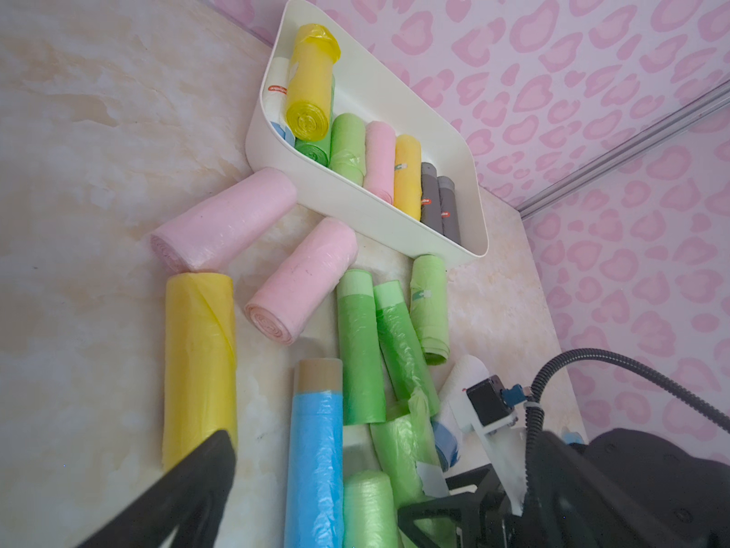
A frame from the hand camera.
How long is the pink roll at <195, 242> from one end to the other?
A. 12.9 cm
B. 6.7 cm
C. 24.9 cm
A
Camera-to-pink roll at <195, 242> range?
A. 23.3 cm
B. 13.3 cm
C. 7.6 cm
A
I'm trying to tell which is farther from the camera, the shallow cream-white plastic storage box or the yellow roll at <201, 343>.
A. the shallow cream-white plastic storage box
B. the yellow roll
A
